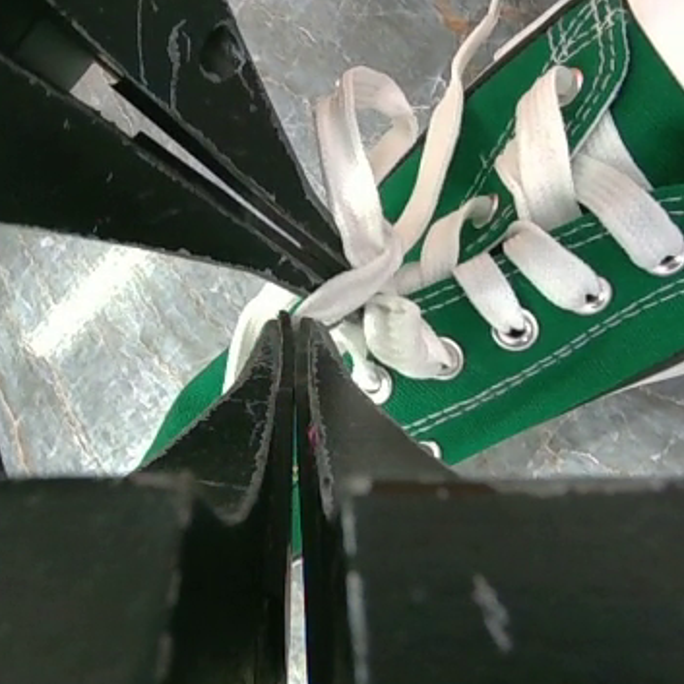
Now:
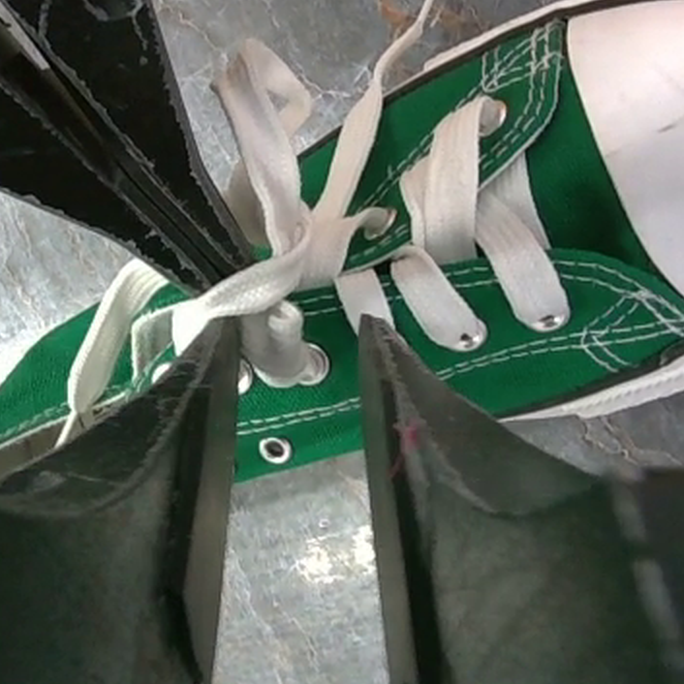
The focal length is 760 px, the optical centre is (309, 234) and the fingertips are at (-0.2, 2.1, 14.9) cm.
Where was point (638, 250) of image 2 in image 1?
out of view
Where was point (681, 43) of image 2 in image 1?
out of view
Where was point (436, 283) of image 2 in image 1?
[550, 250]
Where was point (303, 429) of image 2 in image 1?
[450, 427]
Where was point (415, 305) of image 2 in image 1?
[533, 275]
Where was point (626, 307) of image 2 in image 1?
out of view
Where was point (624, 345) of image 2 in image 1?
out of view
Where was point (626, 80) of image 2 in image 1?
out of view
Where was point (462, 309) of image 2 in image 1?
[580, 269]
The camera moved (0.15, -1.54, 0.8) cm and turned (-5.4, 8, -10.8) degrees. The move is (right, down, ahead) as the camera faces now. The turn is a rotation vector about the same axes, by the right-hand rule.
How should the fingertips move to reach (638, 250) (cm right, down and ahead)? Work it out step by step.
Match in image 1: out of view, so can't triangulate
Depth ≈ 14.7 cm
Right of the camera = (x − centre x) × depth / focal length = (638 − 309) × 14.7 / 760 = 6.4 cm
Down from the camera = (y − centre y) × depth / focal length = (250 − 234) × 14.7 / 760 = 0.3 cm
Offset = (right, down, depth) − fingertips = (6.4, 0.3, 14.7) − (-0.2, 2.1, 14.9) = (6.6, -1.8, -0.2) cm
Between the fingers? no
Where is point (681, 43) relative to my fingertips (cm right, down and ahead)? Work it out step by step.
Match in image 1: out of view, so can't triangulate
Depth ≈ 15.1 cm
Right of the camera = (x − centre x) × depth / focal length = (681 − 309) × 15.1 / 760 = 7.4 cm
Down from the camera = (y − centre y) × depth / focal length = (43 − 234) × 15.1 / 760 = -3.8 cm
Offset = (right, down, depth) − fingertips = (7.4, -3.8, 15.1) − (-0.2, 2.1, 14.9) = (7.6, -5.9, 0.2) cm
Between the fingers? no
